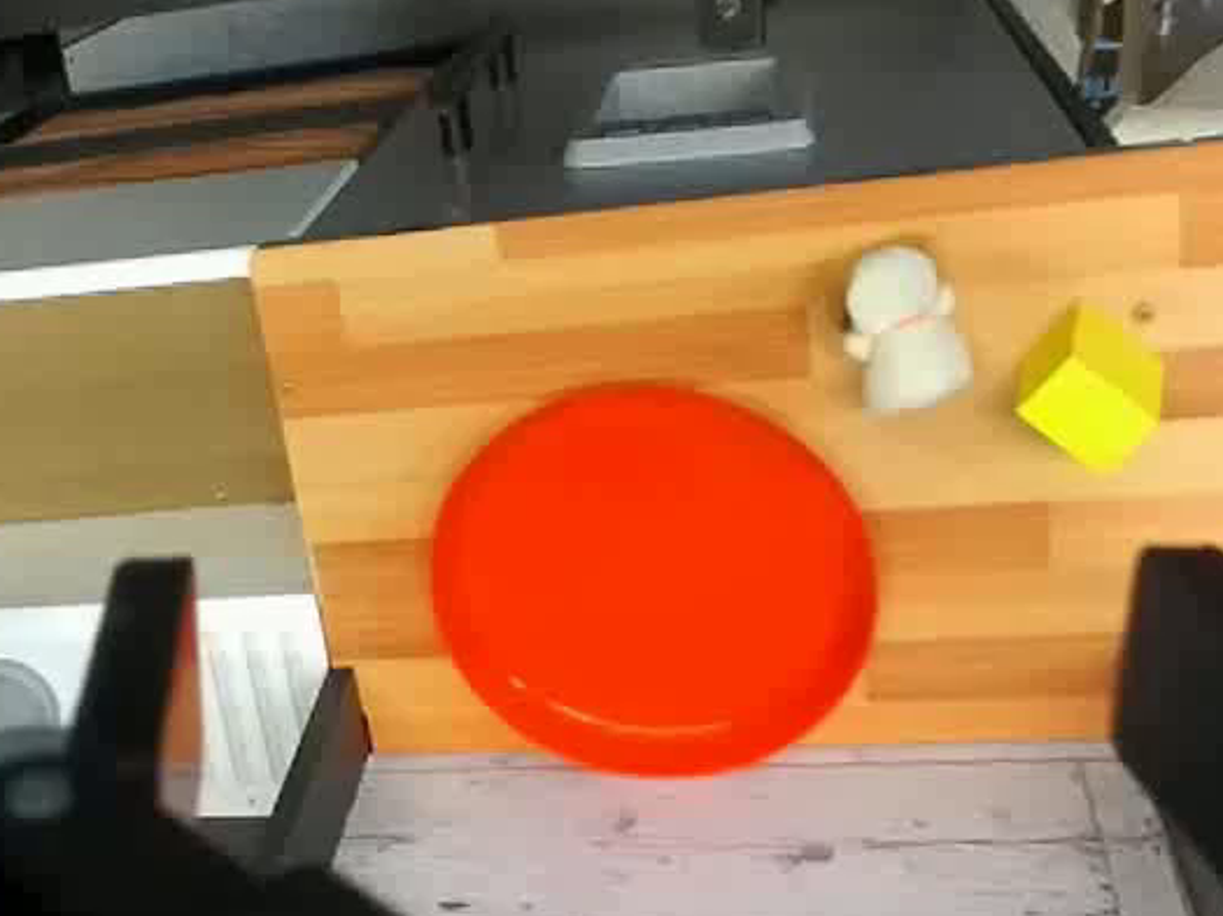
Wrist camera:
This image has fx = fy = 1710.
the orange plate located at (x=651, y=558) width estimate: 19 centimeters.
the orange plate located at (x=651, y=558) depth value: 73 centimeters.
